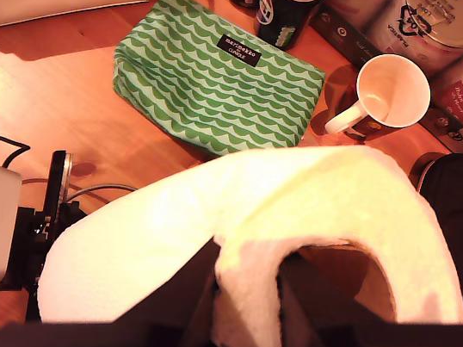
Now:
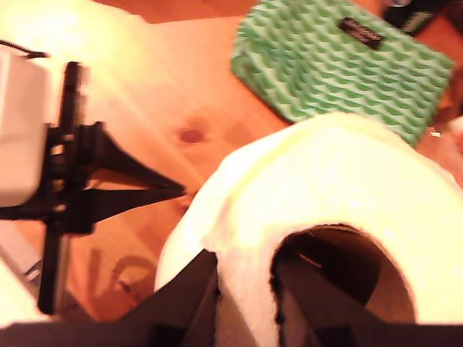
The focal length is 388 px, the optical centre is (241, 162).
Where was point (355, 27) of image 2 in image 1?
[232, 44]
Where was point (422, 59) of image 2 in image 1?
[295, 72]
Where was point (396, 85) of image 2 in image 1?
[272, 97]
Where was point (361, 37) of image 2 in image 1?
[238, 54]
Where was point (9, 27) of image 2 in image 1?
out of view
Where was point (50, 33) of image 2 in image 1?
out of view
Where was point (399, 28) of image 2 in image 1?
[271, 44]
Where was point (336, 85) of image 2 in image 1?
[217, 100]
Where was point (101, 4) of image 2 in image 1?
out of view
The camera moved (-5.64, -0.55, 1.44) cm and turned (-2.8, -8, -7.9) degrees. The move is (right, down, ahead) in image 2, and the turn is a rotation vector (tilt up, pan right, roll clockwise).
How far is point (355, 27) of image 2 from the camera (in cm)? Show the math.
Same point in image 1: (232, 44)
Lens distortion: small
Without the rotation = (232, 44) rotated by (2.8, 8, 7.9) degrees = (305, 25)
Parallax in x = 305 − 355 = -50 px
Pixels from centre = 305 − 241 = 64 px
Depth = (focal length × move right − pixels from centre × move ahead) / parallax = (388 × (-5.64) − 64 × 1.44) / (-50) = (-2188.32 − 92.16) / (-50) = -2280.48 / (-50) = 45.6 cm
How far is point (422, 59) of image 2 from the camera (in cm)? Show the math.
Same point in image 1: (295, 72)
Lens distortion: small
Without the rotation = (295, 72) rotated by (2.8, 8, 7.9) degrees = (367, 61)
Parallax in x = 367 − 422 = -55 px
Pixels from centre = 367 − 241 = 126 px
Depth = (focal length × move right − pixels from centre × move ahead) / parallax = (388 × (-5.64) − 126 × 1.44) / (-55) = (-2188.32 − 181.44) / (-55) = -2369.76 / (-55) = 43.1 cm
